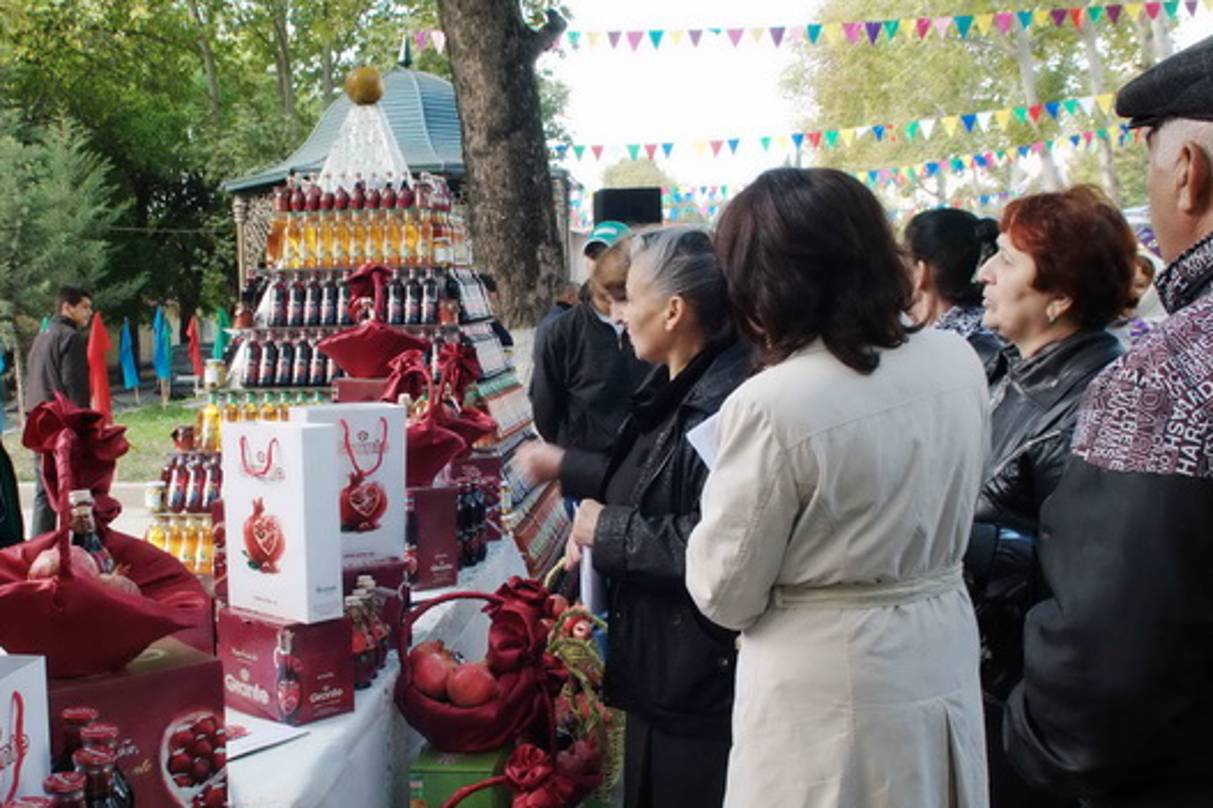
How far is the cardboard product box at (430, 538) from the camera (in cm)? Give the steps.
Edge pixels: (431, 486), (436, 589)
True size ≈ 30.7 cm
Size in pixels = √((436 - 431)² + (589 - 486)²) = 103 px
Focal length ≈ 1240 px
Distance from the camera = focal length · true size / size in pixels = 1240 · 30.7 / 103 = 369.6 cm
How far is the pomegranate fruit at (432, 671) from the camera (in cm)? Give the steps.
Edge pixels: (434, 641), (434, 700)
True size ≈ 14.2 cm
Size in pixels = 700 - 641 = 59 px
Distance from the camera = focal length · true size / size in pixels = 1240 · 14.2 / 59 = 298.4 cm
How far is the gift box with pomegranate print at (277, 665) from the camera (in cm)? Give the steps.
Edge pixels: (217, 657), (354, 658)
True size ≈ 27.6 cm
Size in pixels = √((354 - 217)² + (658 - 657)²) = 137 px
Distance from the camera = focal length · true size / size in pixels = 1240 · 27.6 / 137 = 249.8 cm
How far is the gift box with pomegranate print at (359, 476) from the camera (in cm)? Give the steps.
Edge pixels: (348, 403), (348, 570)
True size ≈ 39.7 cm
Size in pixels = 570 - 403 = 167 px
Distance from the camera = focal length · true size / size in pixels = 1240 · 39.7 / 167 = 294.8 cm
